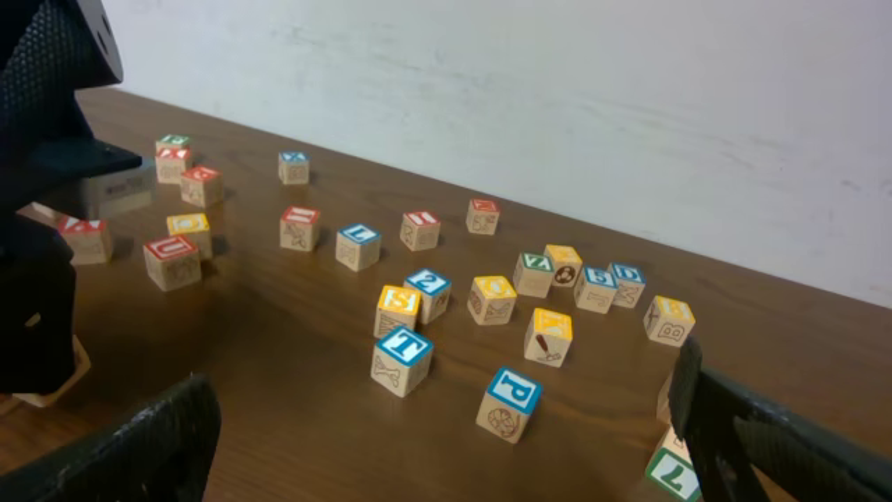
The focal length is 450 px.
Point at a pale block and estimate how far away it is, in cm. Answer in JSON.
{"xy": [491, 297], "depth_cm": 37.4}
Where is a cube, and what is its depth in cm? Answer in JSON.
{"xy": [425, 280], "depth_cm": 37.3}
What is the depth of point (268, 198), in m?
0.51
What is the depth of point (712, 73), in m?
0.50
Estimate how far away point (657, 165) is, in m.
0.56
